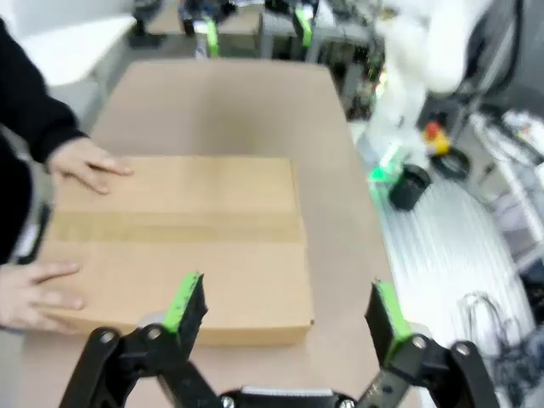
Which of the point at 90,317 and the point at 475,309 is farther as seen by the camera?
the point at 475,309

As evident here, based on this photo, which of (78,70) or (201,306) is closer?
(201,306)

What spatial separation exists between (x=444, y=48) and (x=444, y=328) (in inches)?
22.56

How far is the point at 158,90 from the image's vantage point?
713mm

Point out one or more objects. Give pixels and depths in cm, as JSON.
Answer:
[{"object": "box", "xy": [183, 243], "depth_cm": 35.4}]

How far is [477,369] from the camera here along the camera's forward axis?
7.2 cm

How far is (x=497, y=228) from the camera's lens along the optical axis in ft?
2.39

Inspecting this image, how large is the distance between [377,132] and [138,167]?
1.941 feet

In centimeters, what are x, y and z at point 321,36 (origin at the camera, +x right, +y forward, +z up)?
(26.7, 147.2, 93.1)

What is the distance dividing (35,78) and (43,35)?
111.1 centimetres

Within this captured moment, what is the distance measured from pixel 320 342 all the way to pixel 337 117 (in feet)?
1.68

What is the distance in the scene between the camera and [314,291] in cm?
44.5

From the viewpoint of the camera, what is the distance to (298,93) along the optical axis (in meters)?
0.74

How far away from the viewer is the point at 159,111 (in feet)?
2.18

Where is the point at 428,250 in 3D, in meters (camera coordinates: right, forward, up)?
(0.373, 0.665, -0.099)

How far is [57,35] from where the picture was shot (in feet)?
3.27

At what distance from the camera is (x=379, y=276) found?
0.47m

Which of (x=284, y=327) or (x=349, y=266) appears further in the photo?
(x=349, y=266)
